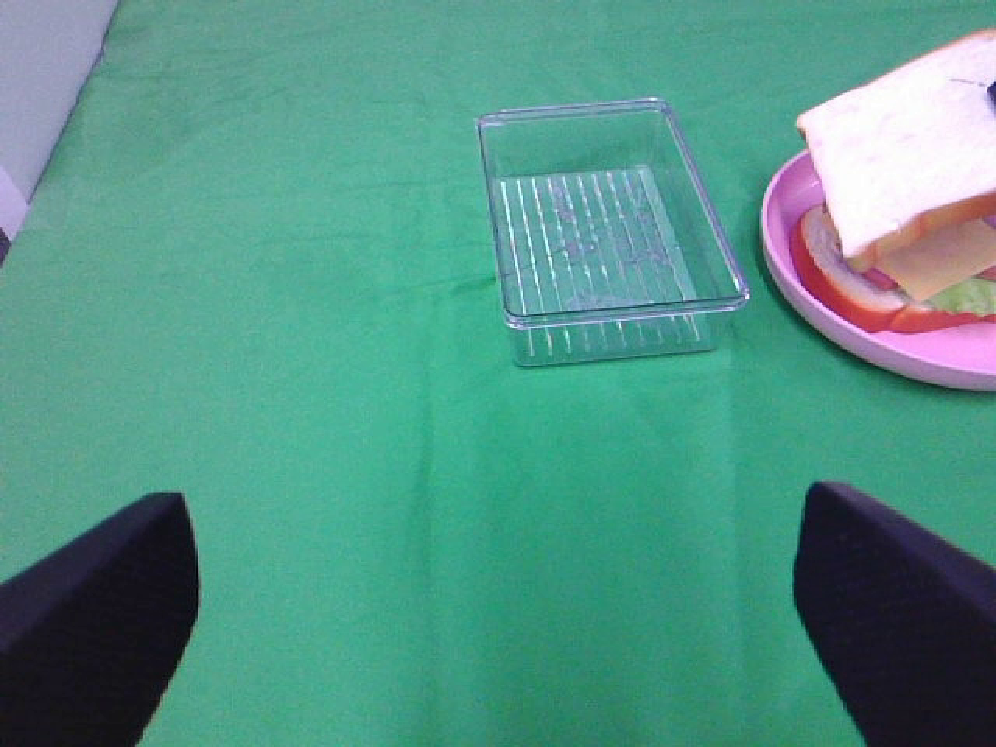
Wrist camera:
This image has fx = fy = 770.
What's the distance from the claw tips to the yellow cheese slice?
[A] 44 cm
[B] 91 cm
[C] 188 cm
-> [A] 44 cm
